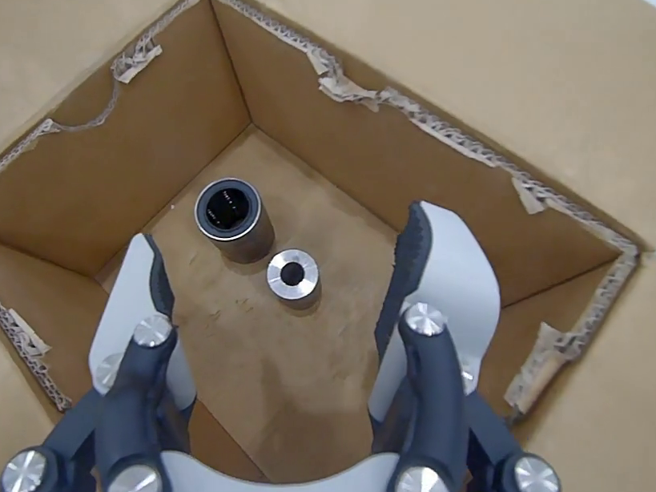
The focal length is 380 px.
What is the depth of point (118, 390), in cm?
7.6
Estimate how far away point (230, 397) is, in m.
0.301
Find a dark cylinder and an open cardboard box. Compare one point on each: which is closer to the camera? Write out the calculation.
Dark cylinder: pixel (229, 211), depth ≈ 30.9 cm
Open cardboard box: pixel (453, 34), depth ≈ 19.9 cm
Comparison: 19.9 < 30.9
Answer: open cardboard box
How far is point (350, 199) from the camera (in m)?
0.349
